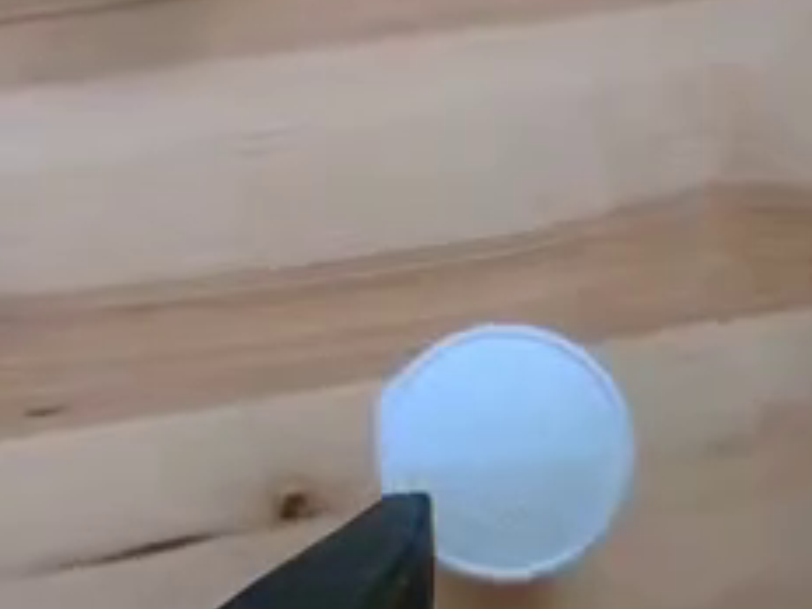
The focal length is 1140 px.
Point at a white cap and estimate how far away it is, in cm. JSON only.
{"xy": [505, 435], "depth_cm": 11.5}
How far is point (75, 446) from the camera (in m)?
0.177
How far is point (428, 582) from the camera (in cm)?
9.9
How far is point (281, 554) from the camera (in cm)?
17.6
